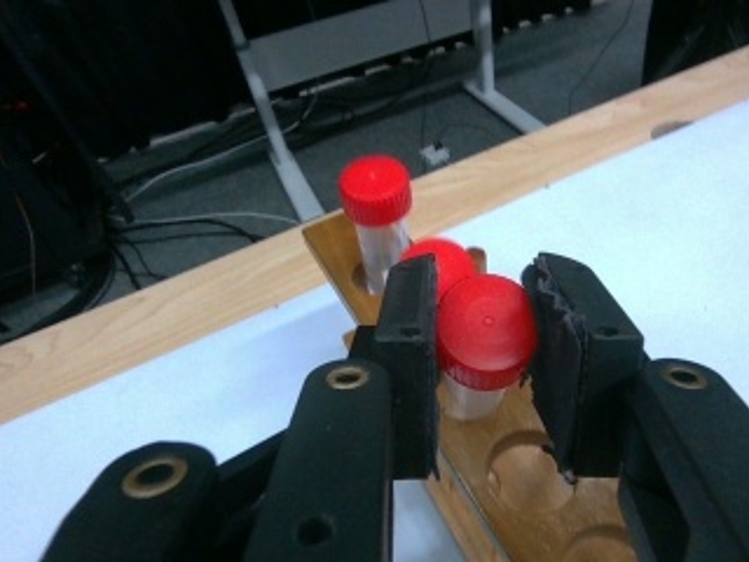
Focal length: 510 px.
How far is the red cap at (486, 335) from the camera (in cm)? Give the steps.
Actual span ≈ 2.1 cm
Edge pixels: (486, 275), (486, 389)
Apparent span = 389 - 275 = 114 px
Distance from the camera = focal length · actual span / apparent span = 510 · 2.1 / 114 = 9.4 cm
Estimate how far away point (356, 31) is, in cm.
153.0
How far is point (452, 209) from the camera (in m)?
0.390
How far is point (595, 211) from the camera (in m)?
0.335
